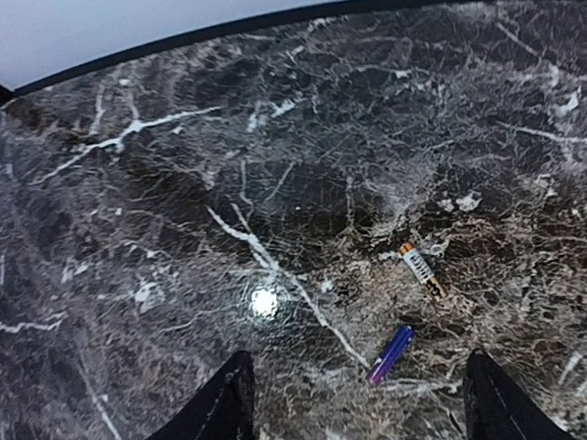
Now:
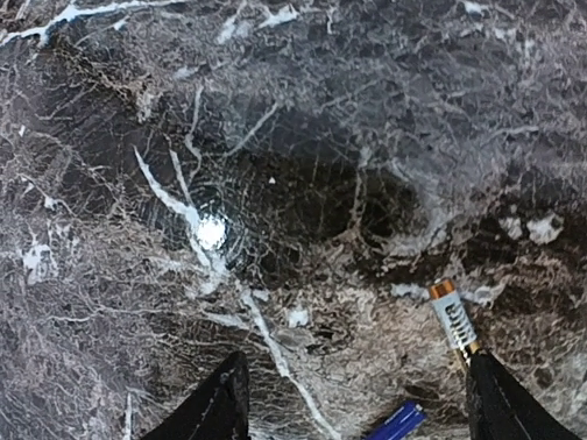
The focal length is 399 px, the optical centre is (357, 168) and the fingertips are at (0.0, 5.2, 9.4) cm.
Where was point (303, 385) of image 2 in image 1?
[336, 329]
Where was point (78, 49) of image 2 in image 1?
[151, 150]
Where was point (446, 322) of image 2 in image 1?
[413, 268]
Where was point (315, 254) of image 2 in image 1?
[330, 245]
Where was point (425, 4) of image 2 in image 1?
[371, 79]
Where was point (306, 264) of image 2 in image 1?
[326, 252]
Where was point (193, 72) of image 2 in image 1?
[237, 153]
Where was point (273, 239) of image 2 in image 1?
[304, 242]
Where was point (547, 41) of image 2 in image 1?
[453, 82]
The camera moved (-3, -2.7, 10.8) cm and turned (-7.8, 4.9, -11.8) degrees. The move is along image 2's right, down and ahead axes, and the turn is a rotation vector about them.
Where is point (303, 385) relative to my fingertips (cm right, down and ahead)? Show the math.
In image 1: (336, 329)
Lens distortion: too large to triangulate
Depth: about 14.9 cm
Right of the camera: about -2.2 cm
Down from the camera: about 9.1 cm
Offset = (right, down, depth) - fingertips = (-2.2, 9.1, 14.9) - (0.0, 5.2, 9.4) = (-2.2, 3.9, 5.5) cm
Between the fingers? no
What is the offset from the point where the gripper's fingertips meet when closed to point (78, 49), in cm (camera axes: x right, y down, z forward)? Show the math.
In image 1: (151, 150)
Lens distortion: too large to triangulate
Depth: about 19.9 cm
Right of the camera: about -17.3 cm
Down from the camera: about -7.4 cm
Offset = (right, down, depth) - fingertips = (-17.3, -7.4, 19.9) - (0.0, 5.2, 9.4) = (-17.3, -12.6, 10.5) cm
Between the fingers? no
